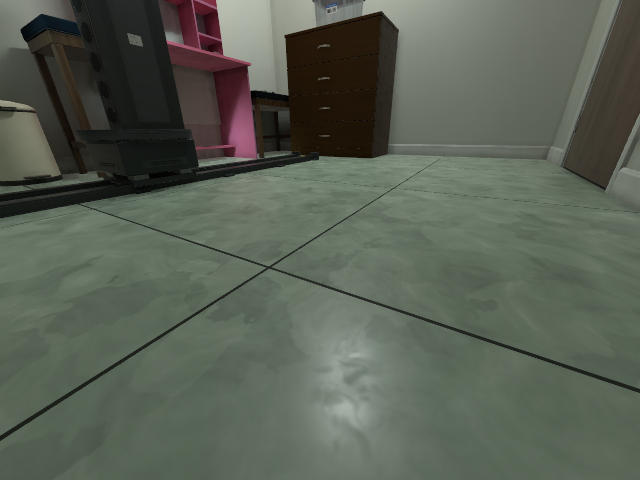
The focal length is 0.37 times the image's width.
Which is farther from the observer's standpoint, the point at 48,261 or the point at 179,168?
the point at 179,168

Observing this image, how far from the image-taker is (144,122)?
3.361 feet

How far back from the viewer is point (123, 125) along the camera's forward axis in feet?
3.174

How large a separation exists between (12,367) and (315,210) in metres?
0.667

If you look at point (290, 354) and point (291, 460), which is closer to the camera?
point (291, 460)

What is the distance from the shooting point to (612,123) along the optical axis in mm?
1083

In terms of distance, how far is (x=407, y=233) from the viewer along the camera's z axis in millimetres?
622

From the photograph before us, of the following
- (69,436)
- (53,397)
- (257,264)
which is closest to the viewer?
(69,436)

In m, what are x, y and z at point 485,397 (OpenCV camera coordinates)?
(0.159, 0.151, 0.241)

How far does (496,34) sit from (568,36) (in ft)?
1.430

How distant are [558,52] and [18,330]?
2.891 metres

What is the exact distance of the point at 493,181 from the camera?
1208mm

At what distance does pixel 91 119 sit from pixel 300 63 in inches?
65.68

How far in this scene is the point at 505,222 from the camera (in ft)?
2.247

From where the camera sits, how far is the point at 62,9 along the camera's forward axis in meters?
1.471

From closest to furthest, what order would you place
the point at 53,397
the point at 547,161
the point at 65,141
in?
1. the point at 53,397
2. the point at 65,141
3. the point at 547,161

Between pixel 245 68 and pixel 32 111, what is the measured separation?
1.394 m

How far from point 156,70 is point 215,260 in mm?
1003

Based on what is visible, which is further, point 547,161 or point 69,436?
point 547,161

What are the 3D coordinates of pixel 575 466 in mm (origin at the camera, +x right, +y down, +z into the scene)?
(194, 172, 191)

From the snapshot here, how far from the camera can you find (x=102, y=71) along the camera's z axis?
90.3 cm

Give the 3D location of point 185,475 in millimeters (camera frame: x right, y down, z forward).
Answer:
(-101, 177, 190)

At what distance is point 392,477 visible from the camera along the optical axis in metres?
0.187
